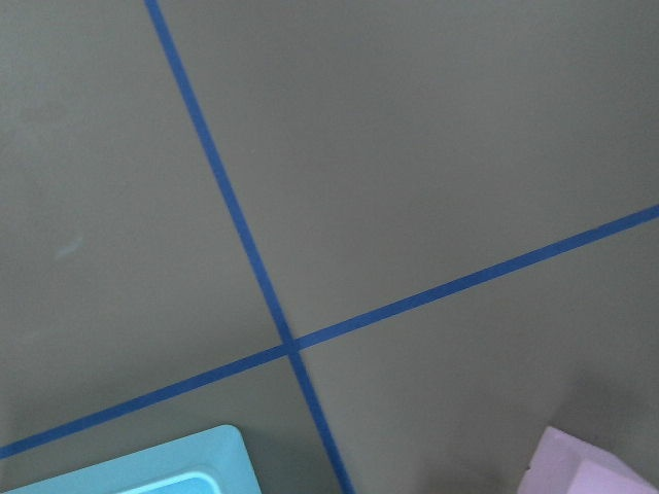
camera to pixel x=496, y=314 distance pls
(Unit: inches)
Somewhere near 15.2 in.
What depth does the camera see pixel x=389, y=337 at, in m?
Roughly 0.390 m from the viewpoint.
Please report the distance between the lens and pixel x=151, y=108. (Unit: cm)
Roughly 38.6 cm from the viewpoint.
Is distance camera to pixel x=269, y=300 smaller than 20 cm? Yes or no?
No
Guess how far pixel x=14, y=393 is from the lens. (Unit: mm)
Approximately 399 mm.
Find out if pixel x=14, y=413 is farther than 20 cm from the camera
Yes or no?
Yes
